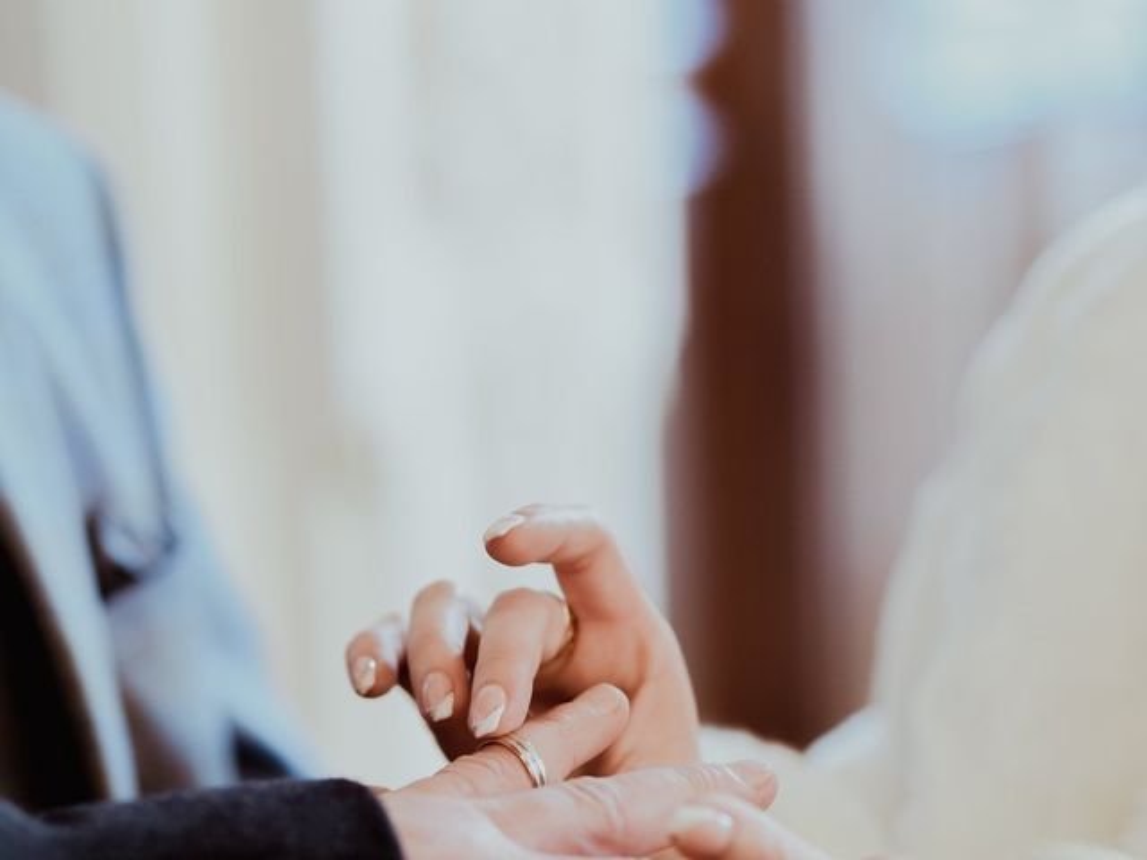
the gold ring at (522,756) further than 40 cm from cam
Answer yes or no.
Yes.
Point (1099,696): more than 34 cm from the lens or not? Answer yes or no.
Yes.
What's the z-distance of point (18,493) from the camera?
80.5 cm.
